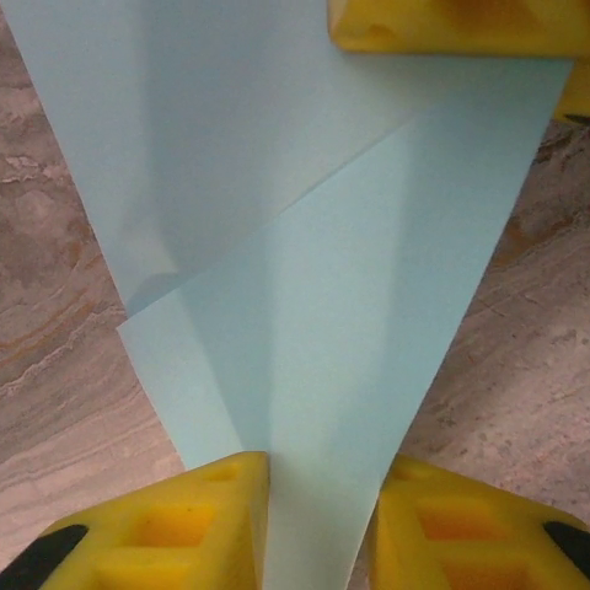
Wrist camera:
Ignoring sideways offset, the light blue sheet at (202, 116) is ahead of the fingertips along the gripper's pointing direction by 3.9cm.
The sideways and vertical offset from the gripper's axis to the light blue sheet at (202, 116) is 2.4cm left and 6.2cm up.
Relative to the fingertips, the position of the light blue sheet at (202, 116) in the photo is higher.
